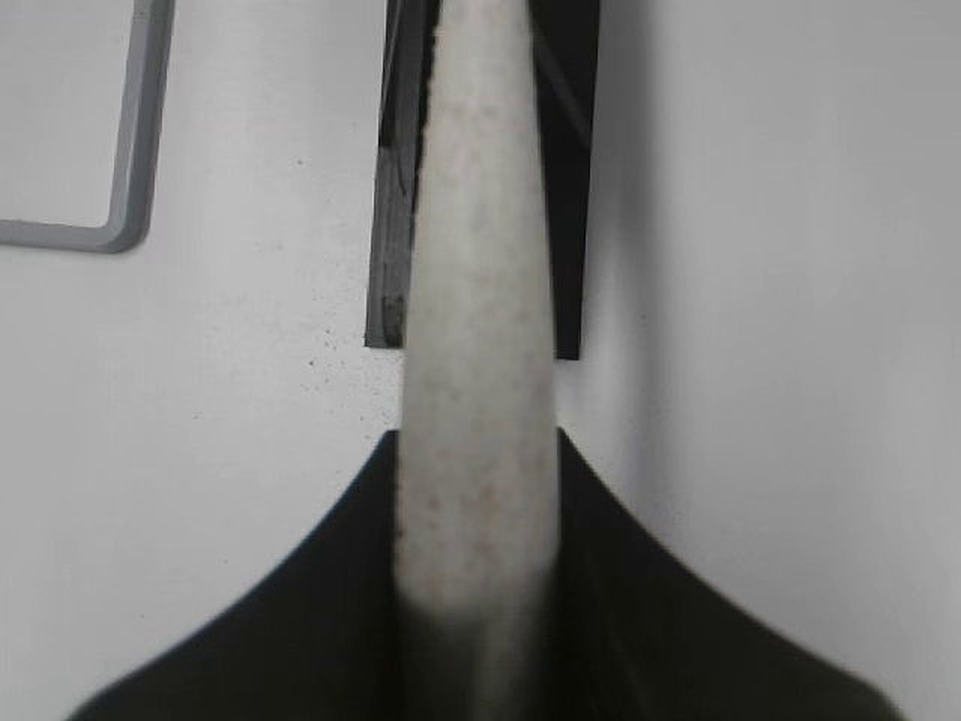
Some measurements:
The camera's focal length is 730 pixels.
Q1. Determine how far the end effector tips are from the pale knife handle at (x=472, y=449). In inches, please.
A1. 1.8

